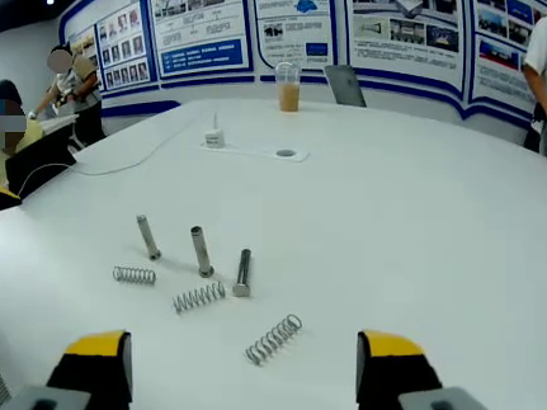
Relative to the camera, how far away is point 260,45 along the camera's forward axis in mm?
2049

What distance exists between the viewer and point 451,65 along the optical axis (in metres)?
1.508

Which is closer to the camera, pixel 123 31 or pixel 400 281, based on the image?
pixel 400 281

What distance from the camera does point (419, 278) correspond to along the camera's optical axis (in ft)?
0.837

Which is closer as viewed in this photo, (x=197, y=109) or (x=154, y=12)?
(x=197, y=109)

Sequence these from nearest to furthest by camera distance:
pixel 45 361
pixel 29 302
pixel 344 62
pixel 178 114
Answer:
pixel 45 361, pixel 29 302, pixel 178 114, pixel 344 62

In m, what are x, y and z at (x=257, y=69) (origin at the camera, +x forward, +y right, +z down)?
(2.204, -0.126, -1.235)

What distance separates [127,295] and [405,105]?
222.5 centimetres

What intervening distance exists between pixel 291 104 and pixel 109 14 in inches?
132.07

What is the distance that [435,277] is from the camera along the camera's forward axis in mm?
253

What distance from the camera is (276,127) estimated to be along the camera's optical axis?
2.372 ft

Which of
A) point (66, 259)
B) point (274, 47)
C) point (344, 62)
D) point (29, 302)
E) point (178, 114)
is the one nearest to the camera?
point (29, 302)

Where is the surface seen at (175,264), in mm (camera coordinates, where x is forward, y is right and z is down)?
(286, -111, 69)

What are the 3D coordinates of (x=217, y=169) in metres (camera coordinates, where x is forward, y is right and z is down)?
(0.500, -0.106, -0.068)

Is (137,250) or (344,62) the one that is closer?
(137,250)

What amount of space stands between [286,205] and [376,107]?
1969 mm

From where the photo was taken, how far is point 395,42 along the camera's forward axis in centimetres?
161.2

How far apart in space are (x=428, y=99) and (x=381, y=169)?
1.805 metres

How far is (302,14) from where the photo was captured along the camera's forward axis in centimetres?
176.1

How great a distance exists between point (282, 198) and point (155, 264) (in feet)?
0.677

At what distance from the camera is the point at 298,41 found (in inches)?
75.32

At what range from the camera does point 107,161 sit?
0.596 meters

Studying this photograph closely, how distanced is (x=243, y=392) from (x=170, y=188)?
0.366 meters
